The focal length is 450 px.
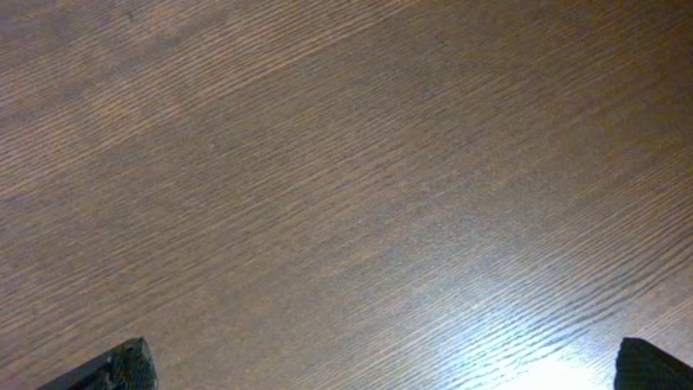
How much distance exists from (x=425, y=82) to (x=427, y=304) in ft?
0.514

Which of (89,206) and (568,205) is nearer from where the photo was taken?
(89,206)

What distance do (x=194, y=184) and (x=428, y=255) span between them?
16.5 centimetres

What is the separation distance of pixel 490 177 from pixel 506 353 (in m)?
0.129

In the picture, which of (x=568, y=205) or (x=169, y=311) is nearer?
(x=169, y=311)

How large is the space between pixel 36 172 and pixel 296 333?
190mm

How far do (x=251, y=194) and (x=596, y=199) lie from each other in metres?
0.254

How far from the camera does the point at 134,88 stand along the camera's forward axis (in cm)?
29.5

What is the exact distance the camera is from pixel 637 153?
0.338m

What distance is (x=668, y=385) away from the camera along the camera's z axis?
7.4 centimetres

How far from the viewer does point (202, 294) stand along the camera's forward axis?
0.977 ft

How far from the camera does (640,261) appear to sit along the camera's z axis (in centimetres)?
33.7

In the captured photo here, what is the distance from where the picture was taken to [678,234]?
0.341 metres

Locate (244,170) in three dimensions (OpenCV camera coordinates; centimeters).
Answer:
(-6.6, -1.6, 30.2)

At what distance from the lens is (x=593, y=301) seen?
0.331m

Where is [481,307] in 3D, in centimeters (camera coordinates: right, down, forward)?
(9.8, 8.1, 32.0)

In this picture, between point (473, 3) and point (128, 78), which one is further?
point (473, 3)

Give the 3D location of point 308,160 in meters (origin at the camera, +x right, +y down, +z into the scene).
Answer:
(-0.025, -0.023, 0.307)

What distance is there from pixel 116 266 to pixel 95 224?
0.029 meters

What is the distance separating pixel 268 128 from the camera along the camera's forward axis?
30.5 cm

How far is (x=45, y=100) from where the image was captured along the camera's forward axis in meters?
0.289
